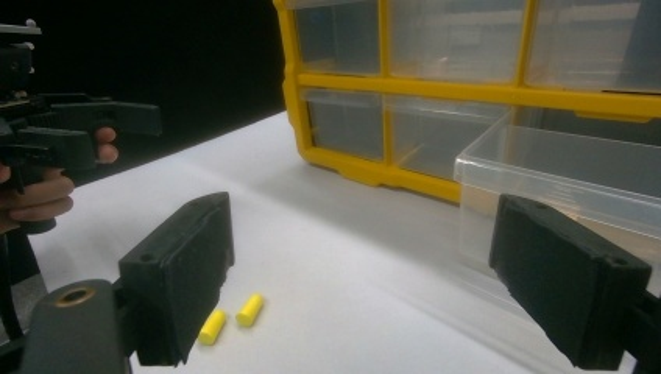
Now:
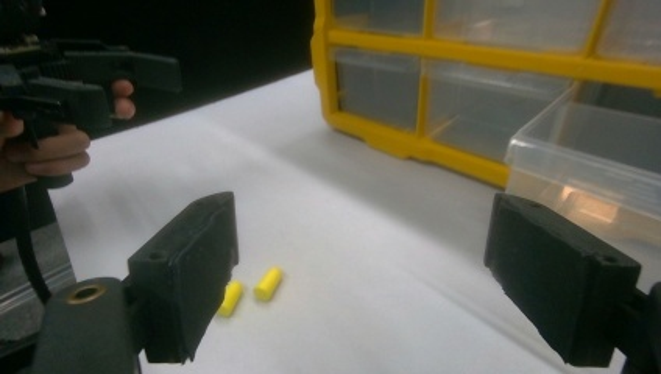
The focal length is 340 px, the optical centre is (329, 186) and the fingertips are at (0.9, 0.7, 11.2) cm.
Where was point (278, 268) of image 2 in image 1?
[259, 295]
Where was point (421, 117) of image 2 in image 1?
[388, 147]
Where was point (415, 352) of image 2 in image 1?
[397, 366]
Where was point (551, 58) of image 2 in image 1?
[490, 88]
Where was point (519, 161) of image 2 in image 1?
[469, 178]
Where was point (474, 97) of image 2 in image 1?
[432, 126]
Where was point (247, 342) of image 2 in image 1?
[230, 366]
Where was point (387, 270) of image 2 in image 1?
[365, 290]
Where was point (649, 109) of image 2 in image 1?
[581, 130]
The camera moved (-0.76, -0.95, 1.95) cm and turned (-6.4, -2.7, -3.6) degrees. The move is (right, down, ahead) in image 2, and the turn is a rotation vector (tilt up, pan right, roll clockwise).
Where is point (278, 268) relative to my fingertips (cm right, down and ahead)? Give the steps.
Same point in image 1: (259, 295)
Lens distortion: small
Without the rotation = (259, 295) rotated by (6.4, 2.7, 3.6) degrees = (272, 250)
Shift in y = 250 − 268 = -18 px
Pixels from centre = 250 − 186 = 64 px
Depth = (focal length × move down − pixels from centre × move ahead) ÷ shift = (340 × (-0.95) − 64 × 1.95) ÷ (-18) = (-323 − 124.8) ÷ (-18) = -447.8 ÷ (-18) = 24.9 cm
Right of the camera = (x − centre x) × depth ÷ focal length = (278 − 329) × 24.9 ÷ 340 = -3.7 cm
Down from the camera = (y − centre y) × depth ÷ focal length = (268 − 186) × 24.9 ÷ 340 = 6.0 cm
Offset = (right, down, depth) − fingertips = (-3.7, 6.0, 24.9) − (0.9, 0.7, 11.2) = (-4.6, 5.3, 13.7) cm
Between the fingers? no
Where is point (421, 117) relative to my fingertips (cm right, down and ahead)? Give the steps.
Same point in image 1: (388, 147)
Lens distortion: small, but the parallax is too slight for a reliable depth
Estimated depth ≈ 33.5 cm
Right of the camera = (x − centre x) × depth ÷ focal length = (421 − 329) × 33.5 ÷ 340 = 9.1 cm
Down from the camera = (y − centre y) × depth ÷ focal length = (117 − 186) × 33.5 ÷ 340 = -6.8 cm
Offset = (right, down, depth) − fingertips = (9.1, -6.8, 33.5) − (0.9, 0.7, 11.2) = (8.2, -7.5, 22.3) cm
Between the fingers? no
